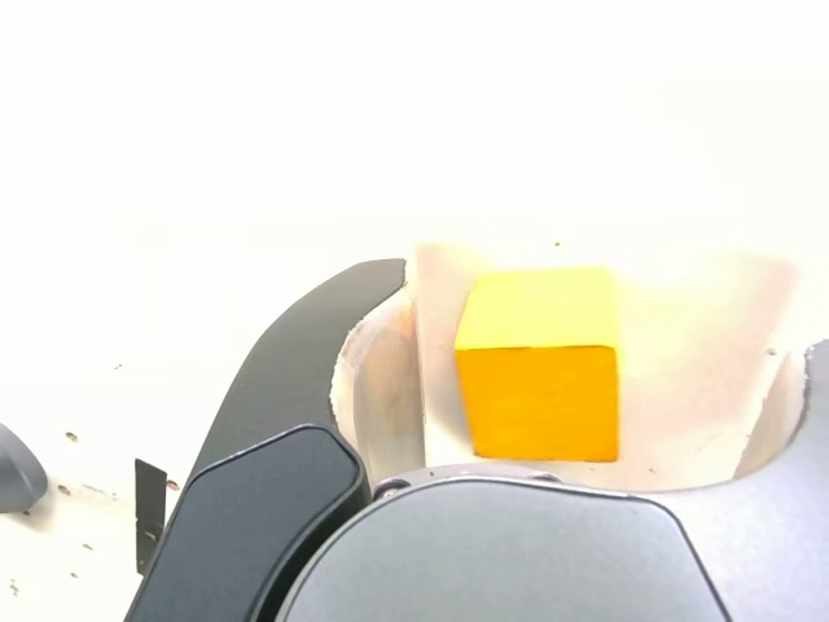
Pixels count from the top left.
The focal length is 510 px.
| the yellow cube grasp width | 4 cm |
